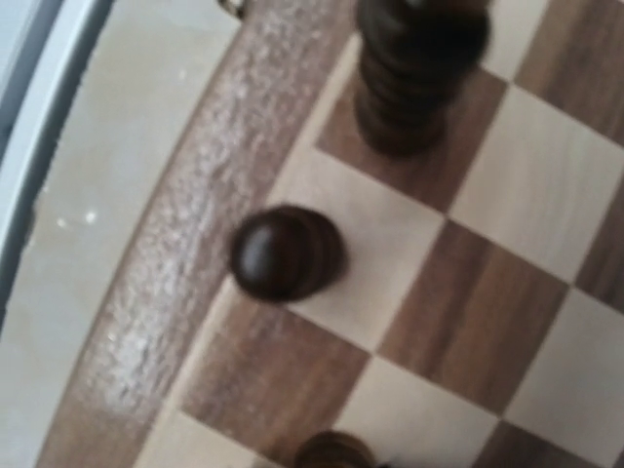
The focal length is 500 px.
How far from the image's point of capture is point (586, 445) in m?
0.093

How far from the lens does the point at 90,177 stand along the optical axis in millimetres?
127

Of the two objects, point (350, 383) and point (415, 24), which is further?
point (350, 383)

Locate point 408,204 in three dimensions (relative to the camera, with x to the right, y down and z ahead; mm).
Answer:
(20, -6, 96)

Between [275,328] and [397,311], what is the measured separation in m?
0.024

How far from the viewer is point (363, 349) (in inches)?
3.81

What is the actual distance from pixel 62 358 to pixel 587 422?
0.132 m

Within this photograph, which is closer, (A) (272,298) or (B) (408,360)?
(A) (272,298)

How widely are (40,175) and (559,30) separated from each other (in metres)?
0.135

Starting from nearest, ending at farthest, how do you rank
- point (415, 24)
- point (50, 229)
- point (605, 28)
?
point (415, 24) → point (605, 28) → point (50, 229)

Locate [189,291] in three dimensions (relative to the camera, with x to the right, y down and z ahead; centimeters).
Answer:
(-2.4, 1.2, 10.0)

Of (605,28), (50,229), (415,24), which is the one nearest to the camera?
(415,24)

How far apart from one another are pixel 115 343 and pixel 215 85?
5.9cm

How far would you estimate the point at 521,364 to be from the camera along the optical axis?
0.309ft

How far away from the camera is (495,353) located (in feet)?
0.310

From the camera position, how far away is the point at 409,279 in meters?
0.096

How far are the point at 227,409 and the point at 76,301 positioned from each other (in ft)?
0.187

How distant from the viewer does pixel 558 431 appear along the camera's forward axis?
0.093m

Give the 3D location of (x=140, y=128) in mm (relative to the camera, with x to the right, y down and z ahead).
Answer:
(-44, -28, 125)

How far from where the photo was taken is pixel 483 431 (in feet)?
0.311

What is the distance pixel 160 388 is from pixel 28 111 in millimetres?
87

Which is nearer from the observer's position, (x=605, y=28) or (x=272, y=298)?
(x=272, y=298)

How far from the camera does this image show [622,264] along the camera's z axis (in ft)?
0.303
